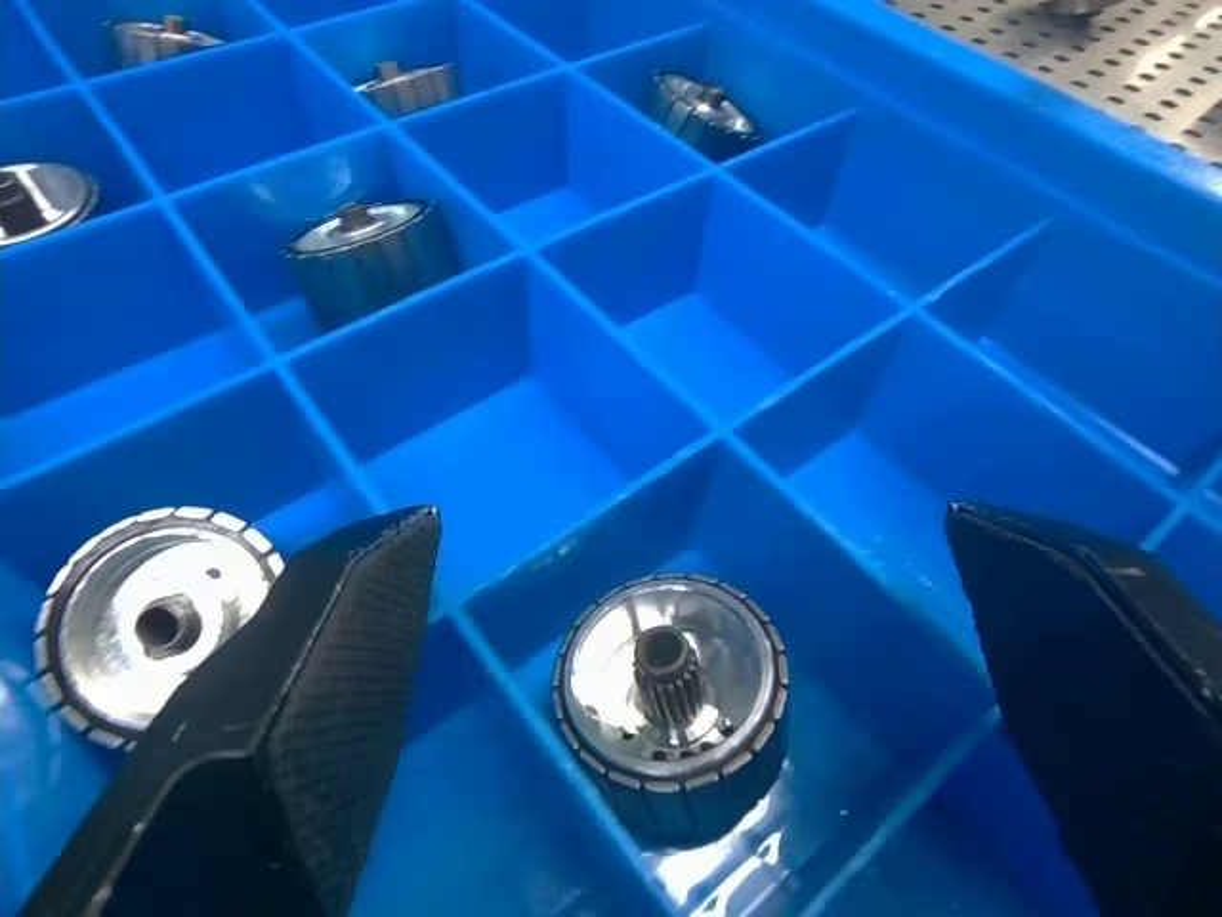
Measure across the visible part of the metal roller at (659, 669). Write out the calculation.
Real size ≈ 3.9 cm
Endpoints: (607, 596), (754, 801)
Size in the image = √((754 − 607)² + (801 − 596)²) = 252 px
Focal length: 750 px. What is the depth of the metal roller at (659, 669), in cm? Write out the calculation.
Distance from the camera = focal length × real size ÷ size in the image = 750 × 3.9 ÷ 252 = 11.6 cm
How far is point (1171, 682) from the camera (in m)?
0.06
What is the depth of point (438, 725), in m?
0.12
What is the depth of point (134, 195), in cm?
18.3
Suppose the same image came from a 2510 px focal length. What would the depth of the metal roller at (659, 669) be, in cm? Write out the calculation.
Distance from the camera = focal length × real size ÷ size in the image = 2510 × 3.9 ÷ 252 = 38.8 cm
